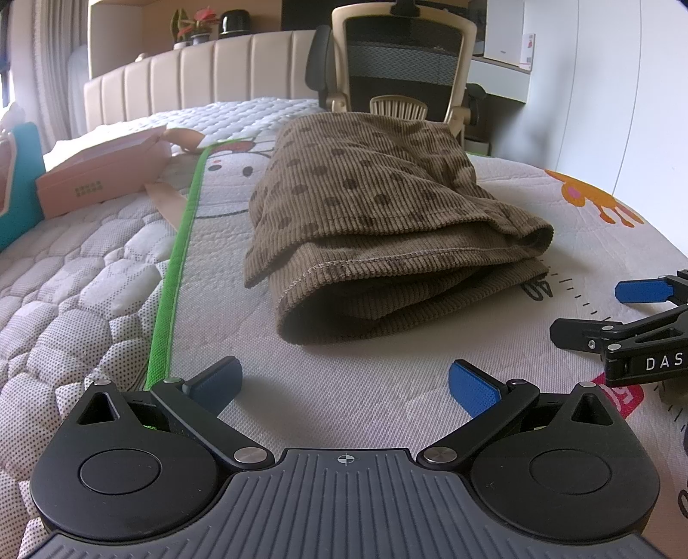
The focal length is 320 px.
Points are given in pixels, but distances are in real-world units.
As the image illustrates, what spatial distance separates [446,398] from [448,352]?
3.2cm

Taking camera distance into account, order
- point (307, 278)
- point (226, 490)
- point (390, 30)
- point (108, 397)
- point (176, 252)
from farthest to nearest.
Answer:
point (390, 30) → point (176, 252) → point (307, 278) → point (108, 397) → point (226, 490)

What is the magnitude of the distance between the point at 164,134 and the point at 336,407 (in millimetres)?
524

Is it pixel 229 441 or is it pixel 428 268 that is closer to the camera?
pixel 229 441

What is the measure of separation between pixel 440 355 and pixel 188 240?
218 millimetres

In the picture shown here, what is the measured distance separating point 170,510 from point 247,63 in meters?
1.65

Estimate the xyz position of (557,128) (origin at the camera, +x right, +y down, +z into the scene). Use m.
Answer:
(0.877, -0.663, 1.020)

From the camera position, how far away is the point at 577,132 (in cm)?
88.8

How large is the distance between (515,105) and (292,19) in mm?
1325

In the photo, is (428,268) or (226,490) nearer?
(226,490)

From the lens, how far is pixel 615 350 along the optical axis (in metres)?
0.13

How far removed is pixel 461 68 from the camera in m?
0.86

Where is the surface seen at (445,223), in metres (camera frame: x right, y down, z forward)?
(0.059, -0.038, 0.186)

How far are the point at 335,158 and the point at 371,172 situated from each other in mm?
27

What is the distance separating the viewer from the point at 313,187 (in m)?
0.19

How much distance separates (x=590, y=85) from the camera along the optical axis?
0.73 m

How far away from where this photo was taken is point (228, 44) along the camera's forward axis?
3.792 feet

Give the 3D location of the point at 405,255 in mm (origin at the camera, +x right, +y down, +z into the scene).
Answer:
(31, -17, 168)

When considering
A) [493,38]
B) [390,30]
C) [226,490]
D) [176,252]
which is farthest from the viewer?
[493,38]

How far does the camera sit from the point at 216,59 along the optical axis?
120.3 cm

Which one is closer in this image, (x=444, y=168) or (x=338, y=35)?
(x=444, y=168)

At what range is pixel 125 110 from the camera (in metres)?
1.41

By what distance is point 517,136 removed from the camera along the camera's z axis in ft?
4.50
